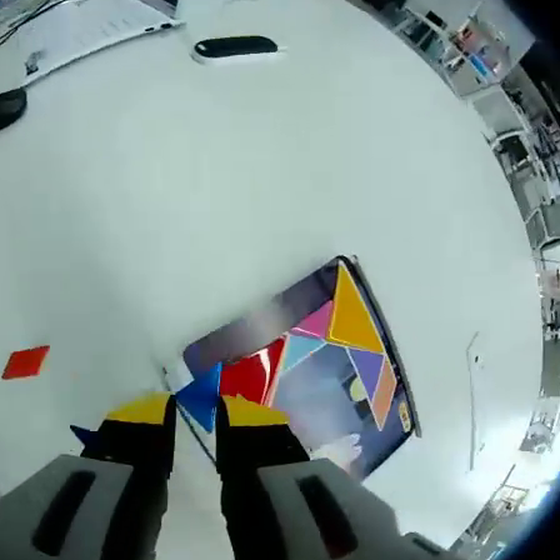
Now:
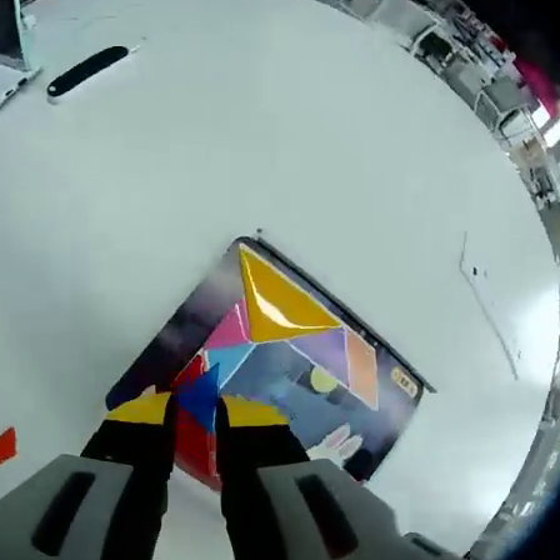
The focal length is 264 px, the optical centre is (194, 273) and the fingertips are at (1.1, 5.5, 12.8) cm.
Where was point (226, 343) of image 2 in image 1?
[307, 333]
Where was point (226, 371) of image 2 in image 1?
[296, 358]
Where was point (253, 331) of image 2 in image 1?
[329, 331]
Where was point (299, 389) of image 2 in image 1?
[341, 390]
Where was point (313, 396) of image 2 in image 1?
[347, 400]
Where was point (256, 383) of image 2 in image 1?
[315, 374]
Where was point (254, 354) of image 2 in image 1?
[322, 350]
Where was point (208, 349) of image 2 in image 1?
[292, 334]
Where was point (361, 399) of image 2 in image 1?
[375, 417]
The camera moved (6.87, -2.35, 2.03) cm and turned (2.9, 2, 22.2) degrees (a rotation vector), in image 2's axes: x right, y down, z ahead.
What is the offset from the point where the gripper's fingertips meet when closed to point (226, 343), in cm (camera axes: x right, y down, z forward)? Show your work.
Match in image 1: (307, 333)
Lens distortion: too large to triangulate
Estimated depth ≈ 15.8 cm
Right of the camera = (x - centre x) * depth / focal length = (226 - 194) * 15.8 / 264 = 1.9 cm
Down from the camera = (y - centre y) * depth / focal length = (343 - 273) * 15.8 / 264 = 4.2 cm
From the fingertips = (right, down, depth) - fingertips = (1.9, 4.2, 15.8) - (1.1, 5.5, 12.8) = (0.8, -1.3, 3.0) cm
Between the fingers? no
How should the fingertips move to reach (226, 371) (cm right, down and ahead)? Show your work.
Match in image 1: (296, 358)
Lens distortion: too large to triangulate
Estimated depth ≈ 15.4 cm
Right of the camera ≈ 2.0 cm
Down from the camera ≈ 6.1 cm
From the fingertips = (right, down, depth) - fingertips = (2.0, 6.1, 15.4) - (1.1, 5.5, 12.8) = (0.9, 0.6, 2.6) cm
Between the fingers? no
